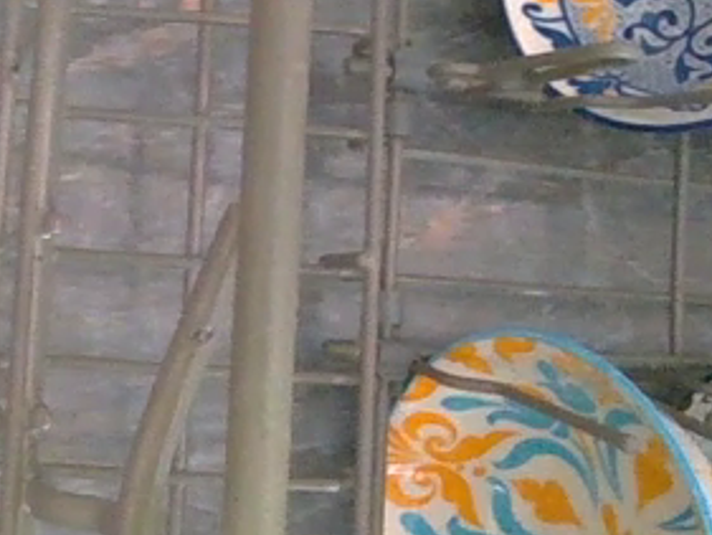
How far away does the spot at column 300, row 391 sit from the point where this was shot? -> roughly 32.8 centimeters
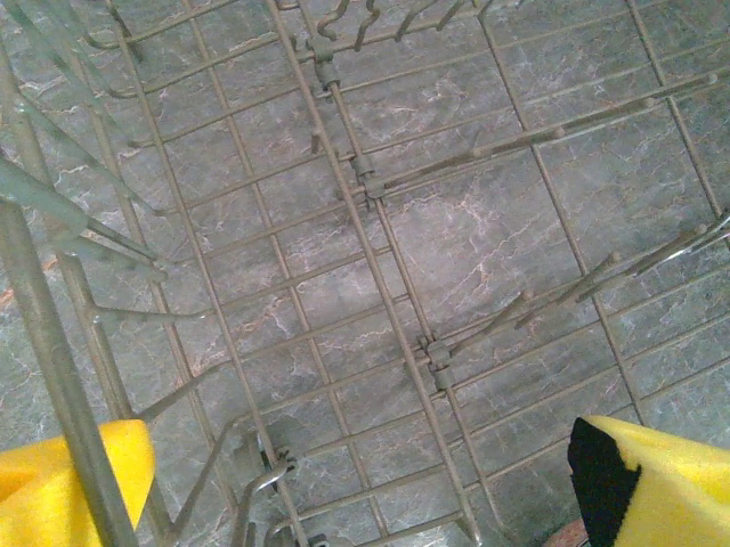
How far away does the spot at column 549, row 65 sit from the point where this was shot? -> roughly 32.7 centimeters
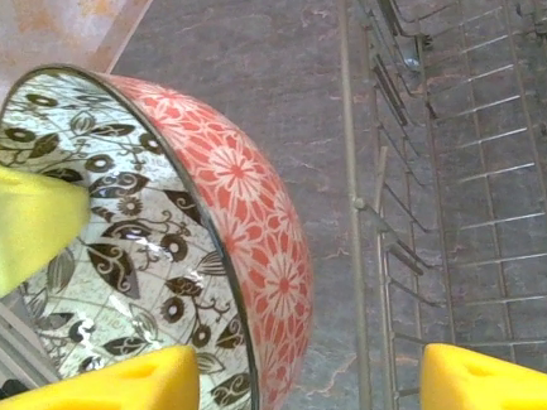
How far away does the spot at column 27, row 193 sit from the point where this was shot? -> roughly 15.0 centimeters
